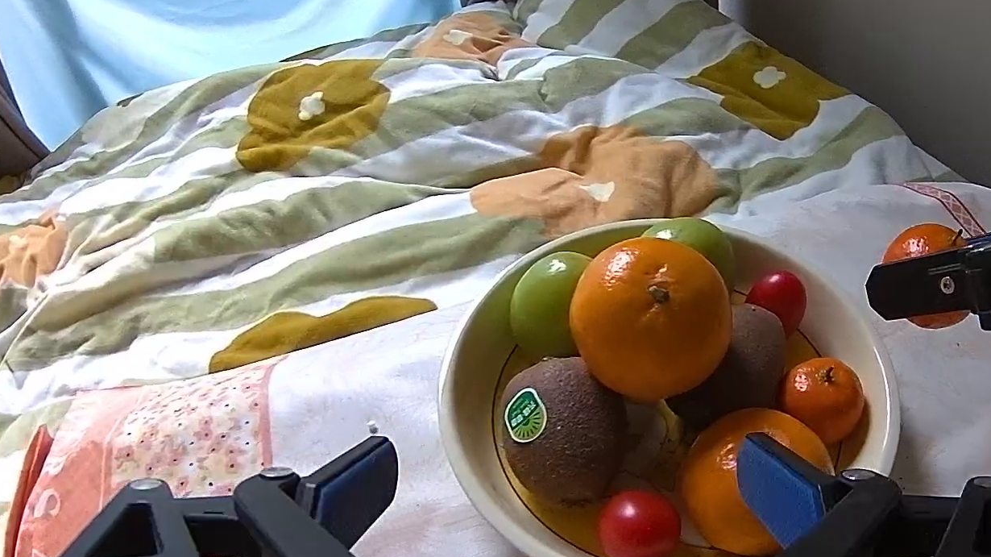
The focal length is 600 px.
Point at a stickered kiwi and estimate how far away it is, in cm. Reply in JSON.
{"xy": [565, 442], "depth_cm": 22.0}
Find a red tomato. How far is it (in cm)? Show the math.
Position in the image: (639, 528)
Edge pixels: (597, 529), (681, 529)
Apparent size = 681 − 597 = 84 px
Actual size ≈ 3.1 cm
Distance from the camera = focal length × actual size ÷ apparent size = 600 × 3.1 ÷ 84 = 22.1 cm
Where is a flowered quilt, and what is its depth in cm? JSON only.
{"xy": [383, 151], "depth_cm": 75.1}
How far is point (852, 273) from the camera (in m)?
0.33
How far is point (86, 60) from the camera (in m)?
1.01
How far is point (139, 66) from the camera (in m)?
1.08
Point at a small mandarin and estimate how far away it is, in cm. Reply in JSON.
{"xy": [823, 399], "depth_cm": 23.3}
